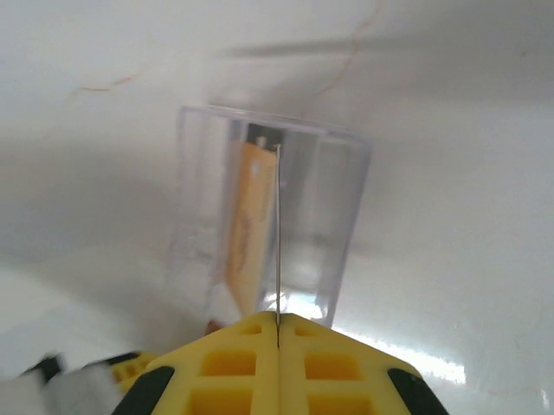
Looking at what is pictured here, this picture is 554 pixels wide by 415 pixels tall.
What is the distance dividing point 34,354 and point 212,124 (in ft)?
1.082

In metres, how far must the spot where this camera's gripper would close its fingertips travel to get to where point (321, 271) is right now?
0.112

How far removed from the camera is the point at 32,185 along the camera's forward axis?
0.306m

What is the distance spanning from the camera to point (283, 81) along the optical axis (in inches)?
7.60

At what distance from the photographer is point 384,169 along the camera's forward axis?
0.585ft

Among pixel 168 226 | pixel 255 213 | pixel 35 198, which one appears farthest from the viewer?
pixel 35 198

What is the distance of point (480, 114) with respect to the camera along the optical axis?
15.6 centimetres

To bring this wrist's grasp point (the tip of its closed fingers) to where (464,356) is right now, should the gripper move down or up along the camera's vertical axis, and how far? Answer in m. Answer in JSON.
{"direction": "down", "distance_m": 0.045}

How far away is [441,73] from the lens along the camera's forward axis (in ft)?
0.525

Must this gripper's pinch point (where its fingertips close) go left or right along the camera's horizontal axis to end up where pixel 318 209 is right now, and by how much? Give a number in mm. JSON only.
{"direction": "right", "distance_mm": 23}

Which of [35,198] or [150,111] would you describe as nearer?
[150,111]

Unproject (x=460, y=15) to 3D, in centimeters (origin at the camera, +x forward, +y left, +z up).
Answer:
(15.3, -8.4, 8.8)

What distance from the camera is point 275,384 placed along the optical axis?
2.31 inches

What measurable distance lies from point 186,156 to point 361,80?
12.2cm

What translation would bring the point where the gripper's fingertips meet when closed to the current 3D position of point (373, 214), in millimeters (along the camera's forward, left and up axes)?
(91, -52, 30)

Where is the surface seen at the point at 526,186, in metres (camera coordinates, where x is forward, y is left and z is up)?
(0.154, -0.115, 0.010)

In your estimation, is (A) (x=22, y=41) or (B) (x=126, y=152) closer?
(B) (x=126, y=152)

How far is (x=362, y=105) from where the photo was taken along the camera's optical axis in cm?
17.8

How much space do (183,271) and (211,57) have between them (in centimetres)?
14.7

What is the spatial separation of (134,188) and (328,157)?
0.150 meters

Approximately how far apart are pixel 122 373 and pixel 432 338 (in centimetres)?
19.9

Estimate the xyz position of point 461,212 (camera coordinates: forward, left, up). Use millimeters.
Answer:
(167, -92, -2)

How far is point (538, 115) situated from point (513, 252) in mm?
63

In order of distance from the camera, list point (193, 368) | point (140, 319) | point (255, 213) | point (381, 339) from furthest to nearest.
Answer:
point (140, 319) → point (381, 339) → point (255, 213) → point (193, 368)

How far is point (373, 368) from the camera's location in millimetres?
63

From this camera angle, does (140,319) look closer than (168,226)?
No

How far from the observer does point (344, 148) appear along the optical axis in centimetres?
18.5
